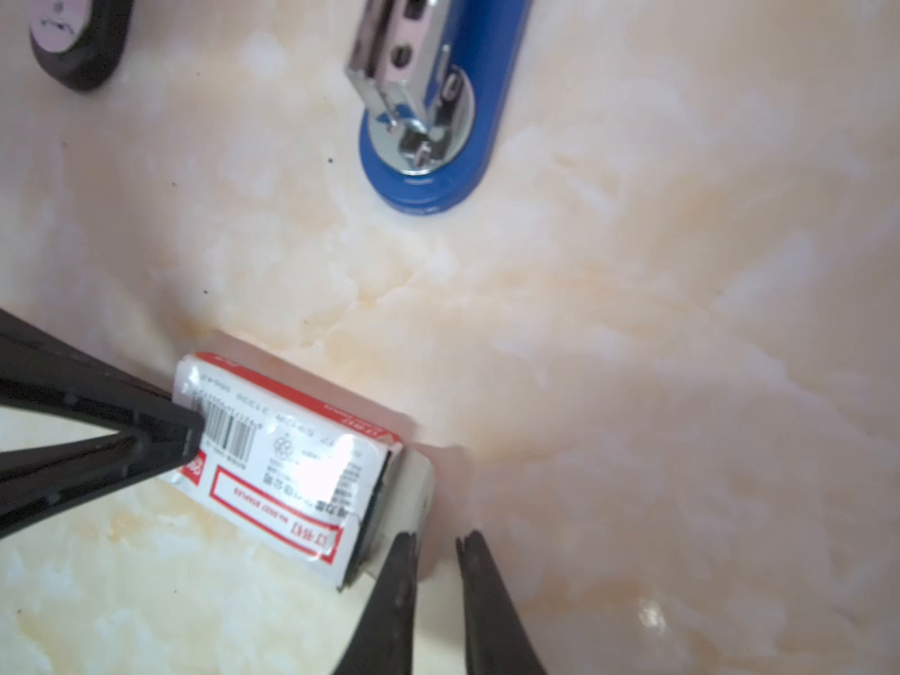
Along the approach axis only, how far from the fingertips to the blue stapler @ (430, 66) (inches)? 1.4 inches
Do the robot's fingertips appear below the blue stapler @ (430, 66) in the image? yes
